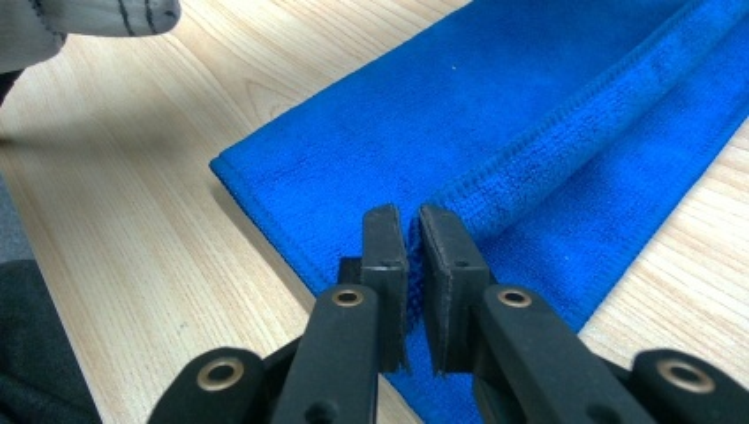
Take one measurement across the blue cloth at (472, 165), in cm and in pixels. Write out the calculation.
Real size: about 21.9 cm
Edges: (211, 165), (707, 165)
Size in the image = 707 - 211 = 496 px
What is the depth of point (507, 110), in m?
0.19
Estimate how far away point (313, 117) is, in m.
0.19
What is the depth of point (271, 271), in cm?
15.6
